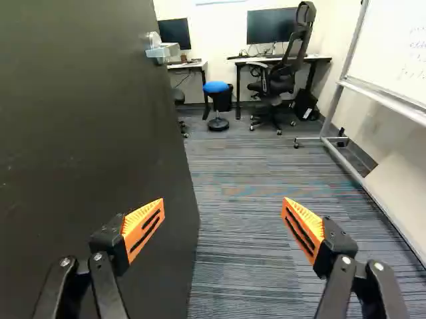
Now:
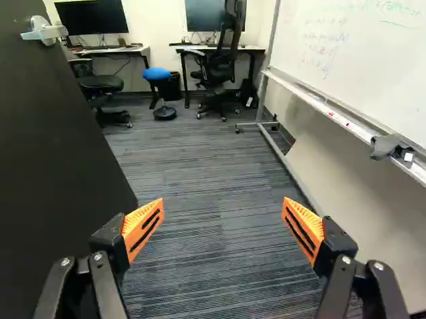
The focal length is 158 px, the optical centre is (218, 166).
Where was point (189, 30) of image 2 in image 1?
[248, 43]
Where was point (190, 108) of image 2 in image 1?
[241, 119]
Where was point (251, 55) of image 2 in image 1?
[311, 64]
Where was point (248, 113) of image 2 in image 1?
[305, 125]
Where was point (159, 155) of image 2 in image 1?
[215, 167]
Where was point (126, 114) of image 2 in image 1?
[183, 125]
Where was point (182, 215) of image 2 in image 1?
[244, 237]
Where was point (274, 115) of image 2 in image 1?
[341, 129]
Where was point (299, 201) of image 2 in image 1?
[388, 240]
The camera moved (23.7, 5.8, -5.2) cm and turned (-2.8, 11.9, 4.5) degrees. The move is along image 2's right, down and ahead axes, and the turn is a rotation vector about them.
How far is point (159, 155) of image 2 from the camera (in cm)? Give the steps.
In image 1: (215, 167)
Lens distortion: small
Without the rotation = (215, 167) rotated by (2.8, -11.9, -4.5) degrees = (181, 161)
Parallax in x = 181 - 159 = 22 px
Pixels from centre = 181 - 218 = -37 px
Depth = (focal length * move right - pixels from centre * move ahead) / parallax = (158 * 23.7 - (-37) * (-5.2)) / 22 = (3744.6 - 192.4) / 22 = 3552.2 / 22 = 161.5 cm
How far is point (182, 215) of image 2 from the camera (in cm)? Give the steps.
In image 1: (244, 237)
Lens distortion: small
Without the rotation = (244, 237) rotated by (2.8, -11.9, -4.5) degrees = (216, 226)
Parallax in x = 216 - 182 = 34 px
Pixels from centre = 216 - 218 = -2 px
Depth = (focal length * move right - pixels from centre * move ahead) / parallax = (158 * 23.7 - (-2) * (-5.2)) / 34 = (3744.6 - 10.4) / 34 = 3734.2 / 34 = 109.8 cm
